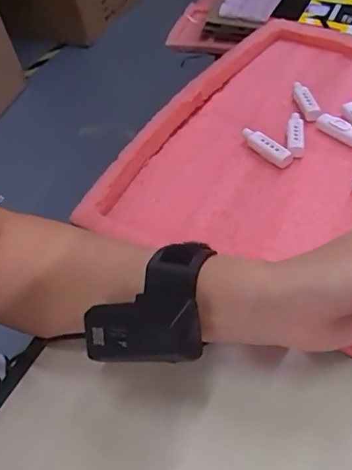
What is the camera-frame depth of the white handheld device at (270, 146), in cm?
43.1
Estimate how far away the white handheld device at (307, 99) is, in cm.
46.8
